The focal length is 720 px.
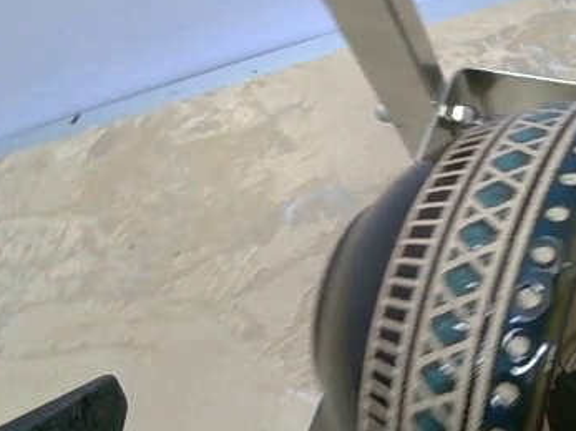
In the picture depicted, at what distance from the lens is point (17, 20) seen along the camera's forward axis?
0.369 meters

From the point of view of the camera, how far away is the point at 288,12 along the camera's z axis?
358 millimetres

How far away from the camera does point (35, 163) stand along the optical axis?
0.388 meters

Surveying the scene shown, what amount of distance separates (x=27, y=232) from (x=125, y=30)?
110mm

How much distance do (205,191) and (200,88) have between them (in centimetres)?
6.0

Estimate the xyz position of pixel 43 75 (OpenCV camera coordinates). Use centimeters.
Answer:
(-12.5, -7.2, 39.8)

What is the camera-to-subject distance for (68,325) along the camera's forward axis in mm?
330

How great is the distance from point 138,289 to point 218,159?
2.70 inches

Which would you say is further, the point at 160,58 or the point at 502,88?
the point at 160,58

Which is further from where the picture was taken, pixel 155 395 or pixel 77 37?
pixel 77 37

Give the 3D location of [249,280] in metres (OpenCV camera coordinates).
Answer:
(-0.015, 0.028, 0.301)

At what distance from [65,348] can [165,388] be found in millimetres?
58

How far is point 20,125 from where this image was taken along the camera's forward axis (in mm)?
424

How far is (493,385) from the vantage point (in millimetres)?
111

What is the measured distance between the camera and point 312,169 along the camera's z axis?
0.314 metres

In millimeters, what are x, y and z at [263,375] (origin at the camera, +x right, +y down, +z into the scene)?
(-9, 63, 279)

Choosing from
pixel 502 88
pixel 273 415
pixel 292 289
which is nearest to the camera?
pixel 502 88

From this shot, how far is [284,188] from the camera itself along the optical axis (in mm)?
316

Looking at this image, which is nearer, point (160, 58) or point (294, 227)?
point (294, 227)

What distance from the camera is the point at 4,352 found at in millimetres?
338

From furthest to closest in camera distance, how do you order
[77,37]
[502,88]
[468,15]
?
[77,37], [468,15], [502,88]

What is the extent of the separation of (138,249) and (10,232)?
7.9cm

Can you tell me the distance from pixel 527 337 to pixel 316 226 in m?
0.192
